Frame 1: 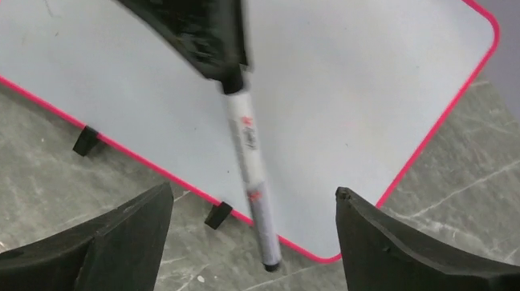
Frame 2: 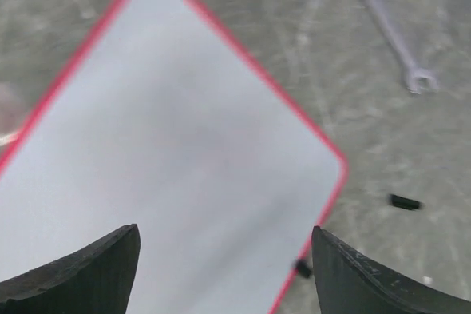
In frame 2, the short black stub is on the right.
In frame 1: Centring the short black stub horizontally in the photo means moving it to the right.
